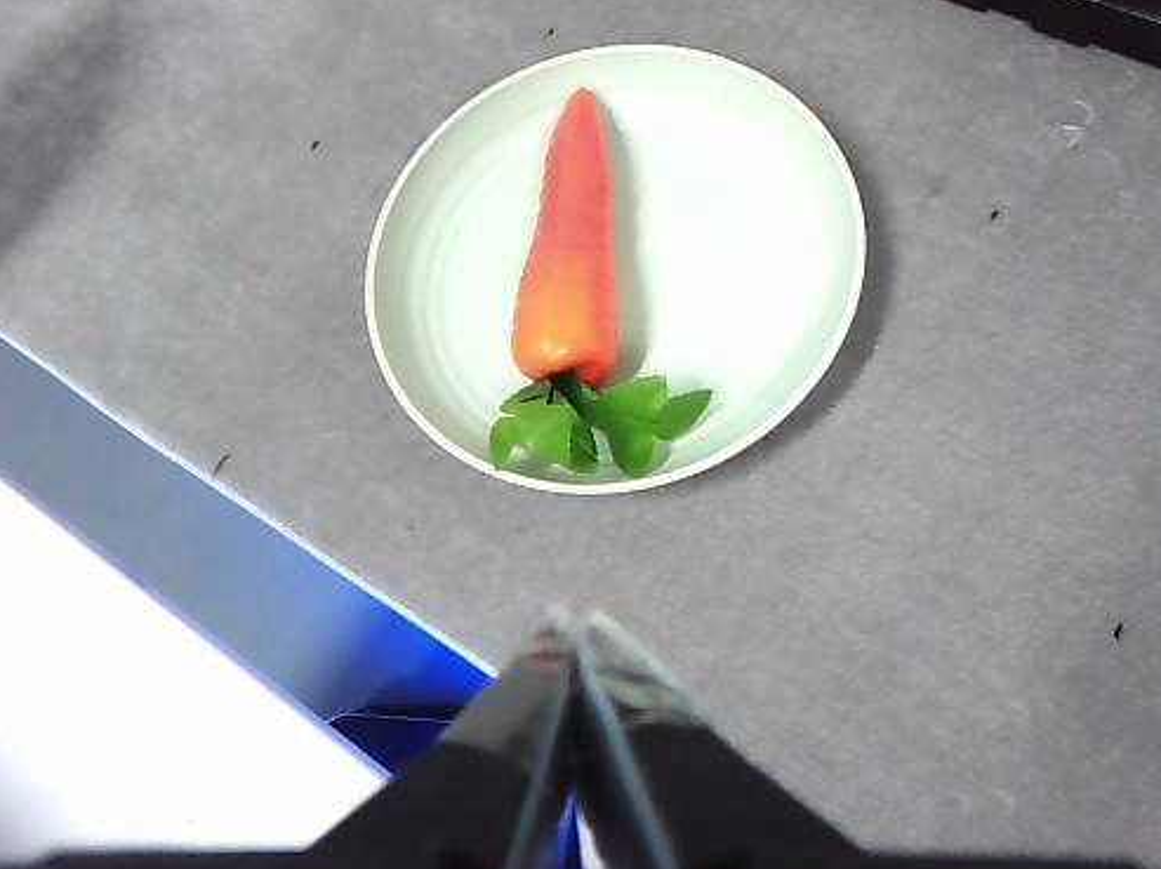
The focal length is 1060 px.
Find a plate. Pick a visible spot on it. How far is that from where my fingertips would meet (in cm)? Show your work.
Where the fingertips would meet: at (575, 644), depth ~ 13.4 cm
Plate: at (738, 206), depth ~ 43.4 cm
Ahead = object depth - fingertip depth = 43.4 - 13.4 = 30.0 cm
Right of the fingertips ~ 6.6 cm
Down from the fingertips ~ -12.1 cm
Distance = sqrt(ahead**2 + right**2 + down**2) = sqrt(30.0**2 + 6.6**2 + (-12.1)**2) = 33.0 cm
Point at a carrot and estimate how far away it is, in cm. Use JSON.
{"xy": [566, 300], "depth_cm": 39.3}
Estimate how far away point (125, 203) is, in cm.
50.0
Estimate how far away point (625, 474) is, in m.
0.393
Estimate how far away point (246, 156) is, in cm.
49.7
